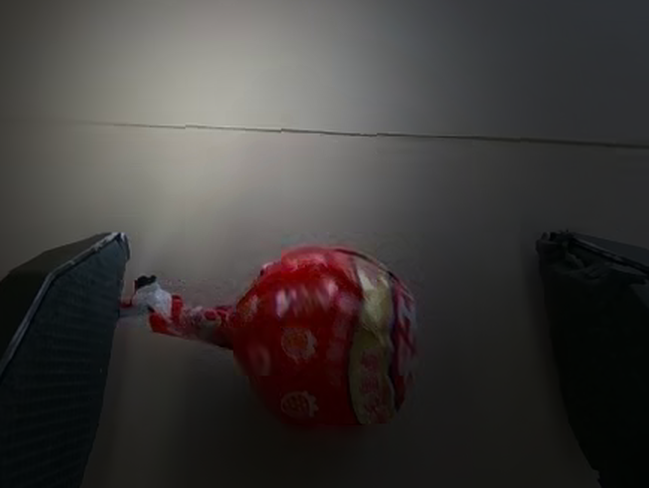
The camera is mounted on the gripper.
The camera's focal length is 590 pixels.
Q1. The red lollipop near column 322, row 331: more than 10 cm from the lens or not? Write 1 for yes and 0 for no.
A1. 0

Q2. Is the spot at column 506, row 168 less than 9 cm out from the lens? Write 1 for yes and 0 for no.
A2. 0

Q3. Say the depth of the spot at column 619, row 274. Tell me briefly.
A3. About 7.8 cm from the camera.

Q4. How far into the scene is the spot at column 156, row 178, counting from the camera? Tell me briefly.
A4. Around 11.8 cm.

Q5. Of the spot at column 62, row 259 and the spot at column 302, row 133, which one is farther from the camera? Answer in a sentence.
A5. The farther one is the spot at column 302, row 133.

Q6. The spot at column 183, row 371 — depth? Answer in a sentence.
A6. I'd estimate 9.8 cm.

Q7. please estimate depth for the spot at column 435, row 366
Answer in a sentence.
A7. I'd estimate 9.8 cm.

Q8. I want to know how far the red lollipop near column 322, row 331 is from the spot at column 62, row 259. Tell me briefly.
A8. Approximately 3.7 cm.

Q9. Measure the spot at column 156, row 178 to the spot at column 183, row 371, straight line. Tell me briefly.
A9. About 4.1 cm, straight-line.

